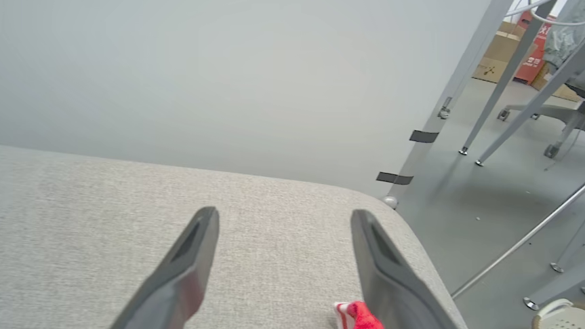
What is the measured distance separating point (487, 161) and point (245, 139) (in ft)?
5.097

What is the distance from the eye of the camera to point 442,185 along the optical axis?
145.3 centimetres

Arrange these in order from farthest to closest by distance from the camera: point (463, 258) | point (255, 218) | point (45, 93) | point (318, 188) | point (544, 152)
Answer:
point (544, 152) > point (463, 258) > point (45, 93) > point (318, 188) > point (255, 218)

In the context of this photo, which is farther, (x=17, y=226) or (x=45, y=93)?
(x=45, y=93)

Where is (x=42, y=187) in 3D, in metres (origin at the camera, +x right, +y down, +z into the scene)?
(-0.246, 0.022, 0.308)

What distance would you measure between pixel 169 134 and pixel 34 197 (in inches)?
11.26

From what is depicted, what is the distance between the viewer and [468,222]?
4.180 feet

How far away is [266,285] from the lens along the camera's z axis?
0.910ft

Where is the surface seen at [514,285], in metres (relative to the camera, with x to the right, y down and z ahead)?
(0.728, 0.398, 1.094)

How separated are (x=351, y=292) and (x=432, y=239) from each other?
3.171 feet

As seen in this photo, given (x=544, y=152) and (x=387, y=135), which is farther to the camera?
(x=544, y=152)

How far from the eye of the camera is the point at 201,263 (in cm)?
8.6

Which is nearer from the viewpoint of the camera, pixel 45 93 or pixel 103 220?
pixel 103 220

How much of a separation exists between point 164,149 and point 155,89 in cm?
11.0

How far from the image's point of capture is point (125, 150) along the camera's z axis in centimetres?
57.9

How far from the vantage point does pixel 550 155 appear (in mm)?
1892

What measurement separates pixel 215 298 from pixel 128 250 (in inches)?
3.39

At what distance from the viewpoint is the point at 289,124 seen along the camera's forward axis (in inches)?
22.24

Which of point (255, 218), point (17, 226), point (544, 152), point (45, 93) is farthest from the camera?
point (544, 152)

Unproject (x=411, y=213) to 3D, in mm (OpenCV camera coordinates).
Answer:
(440, 182, 1253)

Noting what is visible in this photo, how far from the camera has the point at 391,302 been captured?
2.99 inches

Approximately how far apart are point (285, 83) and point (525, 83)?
11.699ft

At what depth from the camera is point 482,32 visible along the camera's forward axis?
19.58 inches
